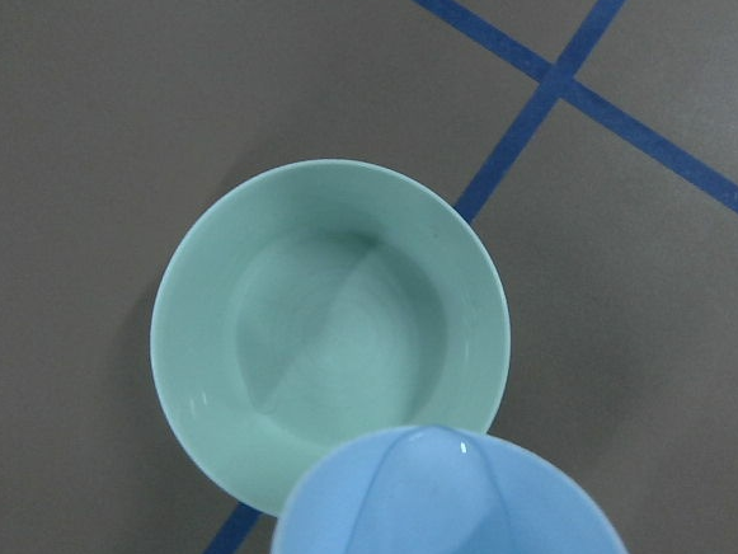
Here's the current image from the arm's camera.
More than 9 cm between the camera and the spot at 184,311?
yep
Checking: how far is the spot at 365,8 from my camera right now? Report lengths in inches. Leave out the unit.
10.1
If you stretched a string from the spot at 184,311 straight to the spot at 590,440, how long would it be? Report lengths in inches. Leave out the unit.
6.5
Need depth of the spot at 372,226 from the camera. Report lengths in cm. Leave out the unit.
22.9
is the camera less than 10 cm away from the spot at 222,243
nope
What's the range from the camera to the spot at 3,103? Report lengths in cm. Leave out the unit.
25.7
